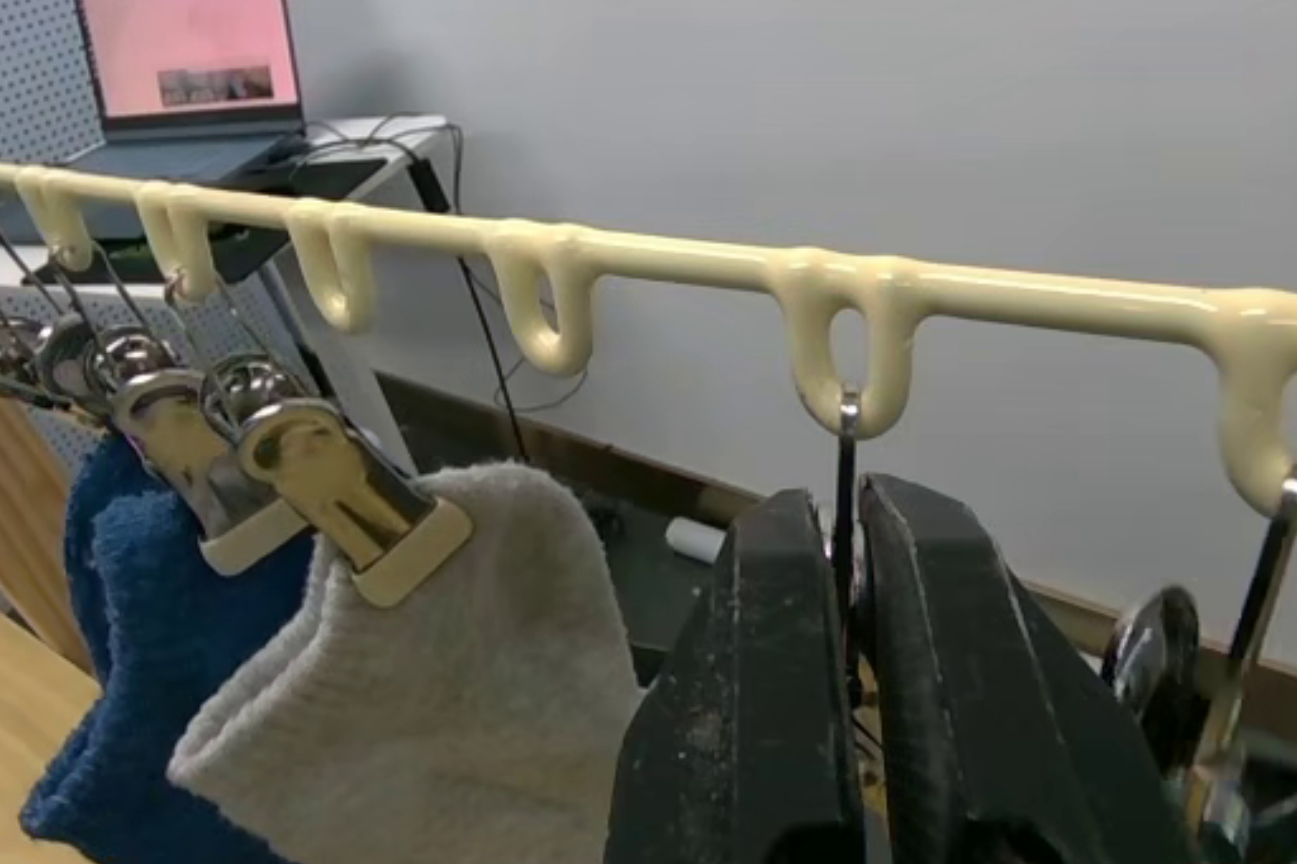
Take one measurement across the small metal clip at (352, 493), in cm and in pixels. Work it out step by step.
True span ≈ 3.7 cm
Opposite edges: (267, 408), (432, 573)
Span in pixels = √((432 - 267)² + (573 - 408)²) = 233 px
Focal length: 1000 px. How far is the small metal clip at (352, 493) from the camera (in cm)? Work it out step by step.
Depth = focal length · true span / span in pixels = 1000 · 3.7 / 233 = 15.9 cm
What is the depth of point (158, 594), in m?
0.170
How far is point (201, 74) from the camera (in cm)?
113.8
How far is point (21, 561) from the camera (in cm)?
42.1
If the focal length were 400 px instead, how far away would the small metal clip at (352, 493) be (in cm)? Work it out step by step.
Depth = focal length · true span / span in pixels = 400 · 3.7 / 233 = 6.4 cm
